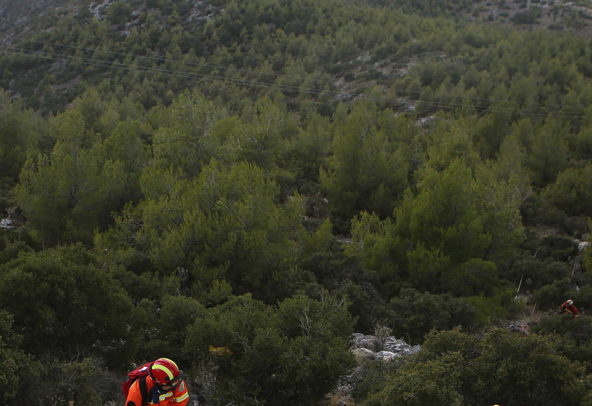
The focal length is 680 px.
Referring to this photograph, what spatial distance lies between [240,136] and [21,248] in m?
13.4

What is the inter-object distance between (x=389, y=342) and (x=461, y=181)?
680cm

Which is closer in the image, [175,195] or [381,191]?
[175,195]

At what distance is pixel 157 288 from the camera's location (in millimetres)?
13809

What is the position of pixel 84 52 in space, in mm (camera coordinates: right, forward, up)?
(-18040, 58043, 12726)

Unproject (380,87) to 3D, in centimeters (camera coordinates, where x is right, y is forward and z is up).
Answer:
(567, 4855, 784)

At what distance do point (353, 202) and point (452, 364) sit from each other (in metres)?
16.4

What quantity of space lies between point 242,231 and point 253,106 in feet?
82.1

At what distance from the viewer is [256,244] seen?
15673mm

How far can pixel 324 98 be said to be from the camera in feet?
156

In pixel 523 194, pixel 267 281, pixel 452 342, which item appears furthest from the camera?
pixel 523 194

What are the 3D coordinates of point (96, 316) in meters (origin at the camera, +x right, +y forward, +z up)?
(-3.38, 11.10, -1.92)

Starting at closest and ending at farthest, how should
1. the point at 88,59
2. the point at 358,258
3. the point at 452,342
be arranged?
the point at 452,342 → the point at 358,258 → the point at 88,59

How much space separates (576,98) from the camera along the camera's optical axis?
40.5 m

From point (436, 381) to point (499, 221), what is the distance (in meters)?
12.6

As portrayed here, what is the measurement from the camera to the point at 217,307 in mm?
12554

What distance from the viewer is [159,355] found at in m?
11.4

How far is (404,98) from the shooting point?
149 ft

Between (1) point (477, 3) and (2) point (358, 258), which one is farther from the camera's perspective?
(1) point (477, 3)

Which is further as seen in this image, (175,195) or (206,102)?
(206,102)

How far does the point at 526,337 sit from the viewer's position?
1004 cm

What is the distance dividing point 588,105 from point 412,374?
3444 centimetres

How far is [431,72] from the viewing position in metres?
48.2
